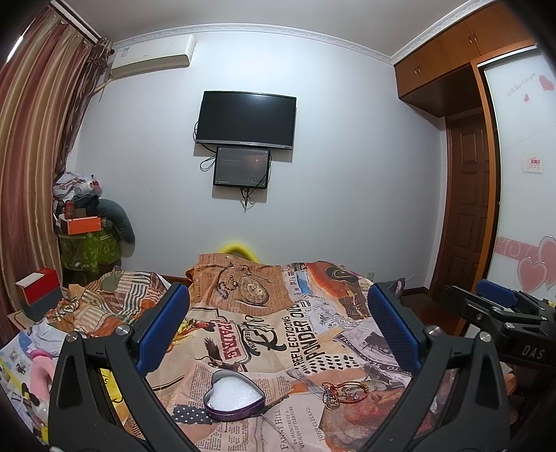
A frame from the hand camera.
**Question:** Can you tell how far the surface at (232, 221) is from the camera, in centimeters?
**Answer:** Measured from the camera, the surface at (232, 221) is 160.2 cm away.

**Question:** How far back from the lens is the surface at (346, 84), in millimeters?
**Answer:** The depth of the surface at (346, 84) is 1555 mm.

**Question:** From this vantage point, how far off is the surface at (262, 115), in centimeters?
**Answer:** The surface at (262, 115) sits 144.5 cm from the camera.

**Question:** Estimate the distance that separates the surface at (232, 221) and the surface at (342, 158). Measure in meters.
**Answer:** Going straight from the surface at (232, 221) to the surface at (342, 158) covers 1.021 m.

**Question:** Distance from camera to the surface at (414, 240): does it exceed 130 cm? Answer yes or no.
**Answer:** Yes

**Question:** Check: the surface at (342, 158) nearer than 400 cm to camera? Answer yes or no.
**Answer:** Yes

